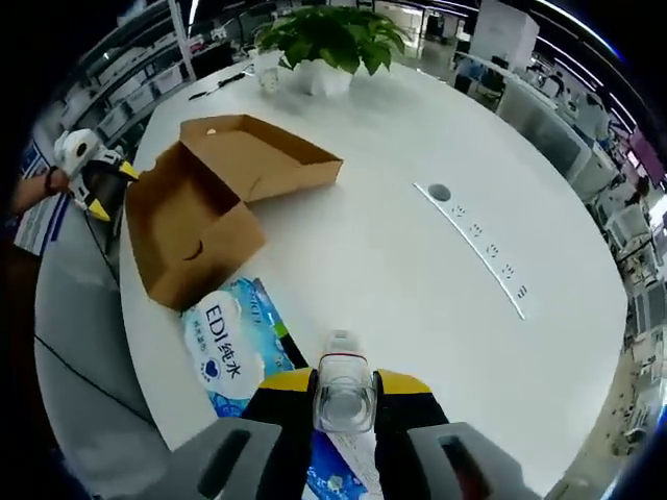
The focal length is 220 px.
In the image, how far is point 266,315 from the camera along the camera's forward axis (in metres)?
0.236

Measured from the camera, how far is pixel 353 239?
0.293 meters

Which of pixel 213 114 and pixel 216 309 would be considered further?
pixel 213 114

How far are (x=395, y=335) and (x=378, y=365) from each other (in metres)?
0.039

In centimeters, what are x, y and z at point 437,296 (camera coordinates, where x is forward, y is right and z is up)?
(26.2, 11.9, -3.6)

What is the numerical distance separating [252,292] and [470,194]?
1.249 ft

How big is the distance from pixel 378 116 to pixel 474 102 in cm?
50.3

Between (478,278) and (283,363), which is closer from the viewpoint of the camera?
(283,363)

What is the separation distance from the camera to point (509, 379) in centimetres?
21.4

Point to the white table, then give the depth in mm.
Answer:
(417,259), 282 mm

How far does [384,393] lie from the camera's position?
0.267 feet

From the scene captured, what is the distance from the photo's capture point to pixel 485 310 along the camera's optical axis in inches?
9.99

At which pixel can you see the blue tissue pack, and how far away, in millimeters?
(235, 349), 172 millimeters

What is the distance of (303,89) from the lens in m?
0.504

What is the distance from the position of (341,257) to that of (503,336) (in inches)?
10.10

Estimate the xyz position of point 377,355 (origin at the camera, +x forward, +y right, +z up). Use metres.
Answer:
(0.235, 0.039, -0.099)

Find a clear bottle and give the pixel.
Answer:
(343, 385)

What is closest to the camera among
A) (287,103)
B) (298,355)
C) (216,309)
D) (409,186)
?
(216,309)

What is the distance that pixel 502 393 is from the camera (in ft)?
0.680

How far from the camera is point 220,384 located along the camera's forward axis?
0.512ft
